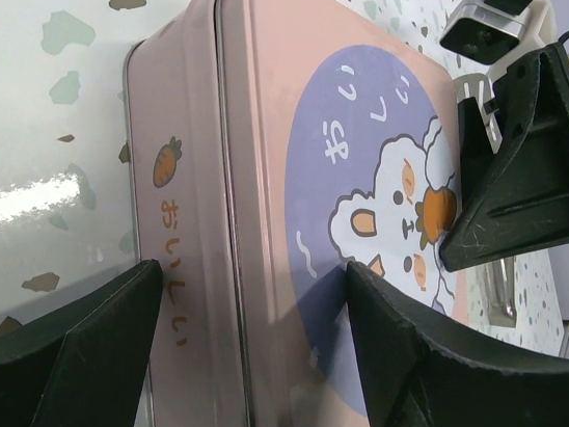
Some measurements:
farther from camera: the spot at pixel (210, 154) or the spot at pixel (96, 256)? Of the two, the spot at pixel (210, 154) and the spot at pixel (96, 256), the farther is the spot at pixel (96, 256).
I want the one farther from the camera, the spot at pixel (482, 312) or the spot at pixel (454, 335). As for the spot at pixel (482, 312) and the spot at pixel (454, 335), the farther away is the spot at pixel (482, 312).
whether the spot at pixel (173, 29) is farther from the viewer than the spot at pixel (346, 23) nope
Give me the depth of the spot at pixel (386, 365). The distance from the camera to the spot at pixel (386, 365) is 9.5 centimeters.
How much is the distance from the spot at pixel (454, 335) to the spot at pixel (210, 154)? The spot at pixel (210, 154) lies at a distance from the spot at pixel (454, 335) of about 8.2 centimeters.
